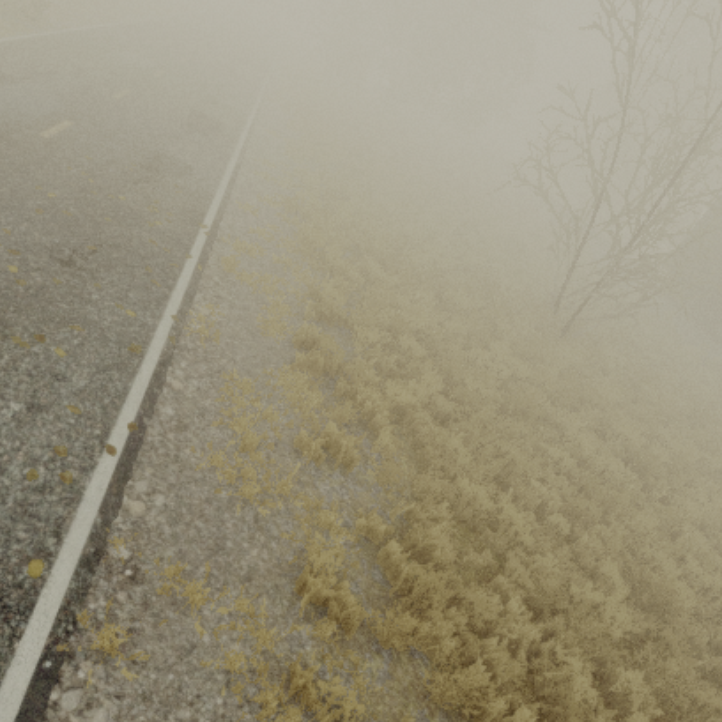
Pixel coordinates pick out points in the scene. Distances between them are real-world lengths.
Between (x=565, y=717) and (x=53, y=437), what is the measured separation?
595 cm

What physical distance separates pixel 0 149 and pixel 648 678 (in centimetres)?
1246

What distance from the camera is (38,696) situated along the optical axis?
3.85 metres

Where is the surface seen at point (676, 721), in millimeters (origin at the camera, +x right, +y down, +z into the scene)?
(3463, 3973, 6909)

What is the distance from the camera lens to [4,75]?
12.5 meters

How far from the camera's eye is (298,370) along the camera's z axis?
8.56 meters

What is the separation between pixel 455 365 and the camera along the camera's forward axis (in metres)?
10.8

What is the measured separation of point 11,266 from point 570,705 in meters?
8.12

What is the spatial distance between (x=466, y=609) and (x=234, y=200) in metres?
10.4

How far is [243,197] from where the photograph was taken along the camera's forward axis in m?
14.0

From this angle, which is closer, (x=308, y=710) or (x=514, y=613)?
(x=308, y=710)

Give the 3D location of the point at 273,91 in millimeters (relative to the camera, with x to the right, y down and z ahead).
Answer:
(-4786, -14592, 29370)

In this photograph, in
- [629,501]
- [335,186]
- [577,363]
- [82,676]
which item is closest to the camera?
[82,676]

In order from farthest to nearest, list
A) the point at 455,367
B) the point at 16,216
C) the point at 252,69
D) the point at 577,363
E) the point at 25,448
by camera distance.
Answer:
the point at 252,69 → the point at 577,363 → the point at 455,367 → the point at 16,216 → the point at 25,448

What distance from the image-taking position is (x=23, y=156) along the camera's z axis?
9550 mm

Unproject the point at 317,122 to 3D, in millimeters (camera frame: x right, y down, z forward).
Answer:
(-2009, -10701, 24660)

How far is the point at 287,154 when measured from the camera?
1936 cm

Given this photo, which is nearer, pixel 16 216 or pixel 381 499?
pixel 381 499

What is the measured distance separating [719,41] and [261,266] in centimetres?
3397

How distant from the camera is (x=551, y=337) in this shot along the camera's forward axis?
15.9m

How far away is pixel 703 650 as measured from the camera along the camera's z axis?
8.15 metres

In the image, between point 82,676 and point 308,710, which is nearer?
point 82,676
